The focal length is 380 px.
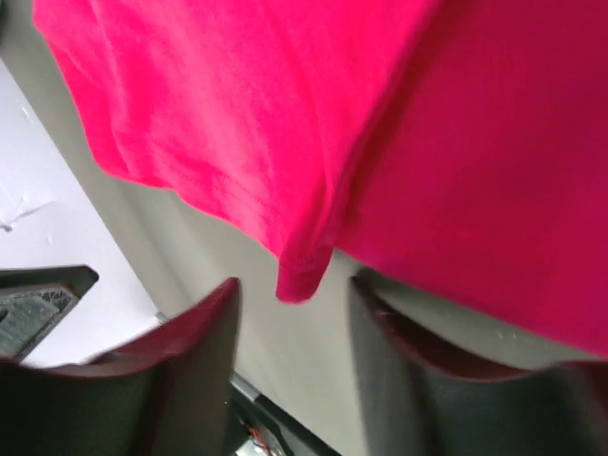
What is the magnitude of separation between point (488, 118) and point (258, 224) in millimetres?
104

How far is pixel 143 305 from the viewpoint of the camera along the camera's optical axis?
0.70m

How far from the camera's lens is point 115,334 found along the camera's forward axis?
0.68 meters

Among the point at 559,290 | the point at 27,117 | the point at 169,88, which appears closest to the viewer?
the point at 559,290

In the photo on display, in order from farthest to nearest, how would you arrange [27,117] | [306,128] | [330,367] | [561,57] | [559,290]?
1. [27,117]
2. [330,367]
3. [306,128]
4. [559,290]
5. [561,57]

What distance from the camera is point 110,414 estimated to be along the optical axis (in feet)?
0.16

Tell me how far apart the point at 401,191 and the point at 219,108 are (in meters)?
0.08

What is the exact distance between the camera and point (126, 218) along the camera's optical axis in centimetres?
43.1

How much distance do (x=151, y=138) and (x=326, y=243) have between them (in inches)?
4.86

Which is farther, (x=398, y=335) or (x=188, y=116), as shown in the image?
(x=188, y=116)

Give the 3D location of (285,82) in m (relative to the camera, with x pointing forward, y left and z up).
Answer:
(0.106, 0.005, 0.041)

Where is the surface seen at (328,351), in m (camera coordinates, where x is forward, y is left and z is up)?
(0.203, -0.013, -0.066)

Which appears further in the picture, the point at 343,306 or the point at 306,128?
the point at 343,306

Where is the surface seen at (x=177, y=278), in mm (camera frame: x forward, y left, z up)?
(393, 131, -53)

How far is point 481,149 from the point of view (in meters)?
0.08

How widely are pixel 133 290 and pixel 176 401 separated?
0.69 meters

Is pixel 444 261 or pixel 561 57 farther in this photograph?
pixel 444 261

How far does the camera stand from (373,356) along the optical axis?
0.10 m

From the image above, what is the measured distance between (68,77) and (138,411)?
0.676ft

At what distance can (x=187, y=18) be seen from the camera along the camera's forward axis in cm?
12.0

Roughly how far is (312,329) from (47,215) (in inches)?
22.22

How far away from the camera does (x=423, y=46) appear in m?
0.07

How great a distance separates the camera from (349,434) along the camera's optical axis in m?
0.25
